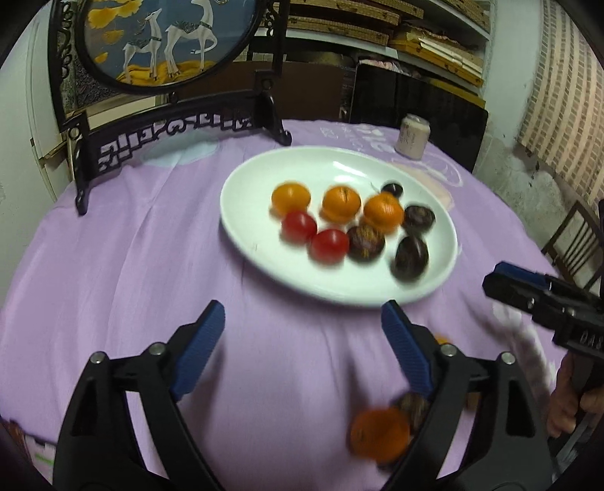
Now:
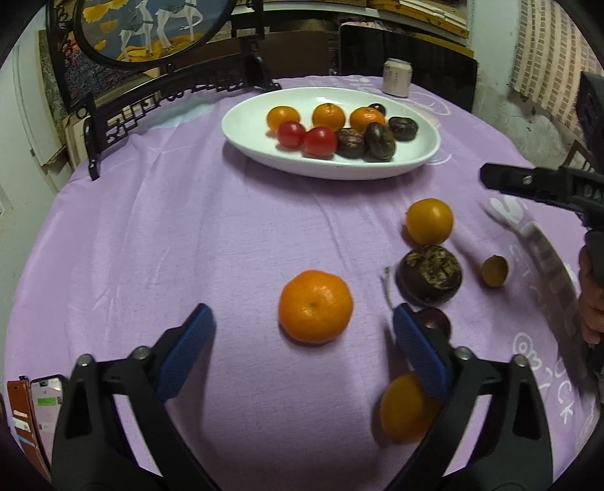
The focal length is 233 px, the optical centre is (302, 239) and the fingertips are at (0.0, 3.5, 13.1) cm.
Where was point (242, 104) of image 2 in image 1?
[246, 165]
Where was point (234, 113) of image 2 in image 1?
[235, 178]
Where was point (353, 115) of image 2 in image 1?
[370, 203]
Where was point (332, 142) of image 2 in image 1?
[344, 249]
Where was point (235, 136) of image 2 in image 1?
[234, 220]
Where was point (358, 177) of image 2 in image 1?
[366, 302]
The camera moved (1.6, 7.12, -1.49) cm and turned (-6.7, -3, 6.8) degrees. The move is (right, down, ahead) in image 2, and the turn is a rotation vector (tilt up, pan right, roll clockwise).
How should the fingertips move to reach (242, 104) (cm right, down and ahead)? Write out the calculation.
In image 1: (246, 165)
Lens distortion: too large to triangulate
Depth ≈ 26.5 cm
Right of the camera ≈ -7.9 cm
Down from the camera ≈ -18.0 cm
Offset = (right, down, depth) - fingertips = (-7.9, -18.0, 26.5) - (0.0, 3.5, 13.1) = (-7.9, -21.5, 13.4) cm
Would the fingertips close on that exact spot? no
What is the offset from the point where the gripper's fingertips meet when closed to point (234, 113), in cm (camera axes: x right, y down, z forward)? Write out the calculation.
In image 1: (235, 178)
Lens distortion: too large to triangulate
Depth ≈ 24.8 cm
Right of the camera ≈ -8.4 cm
Down from the camera ≈ -15.6 cm
Offset = (right, down, depth) - fingertips = (-8.4, -15.6, 24.8) - (0.0, 3.5, 13.1) = (-8.4, -19.1, 11.7) cm
Would the fingertips close on that exact spot? no
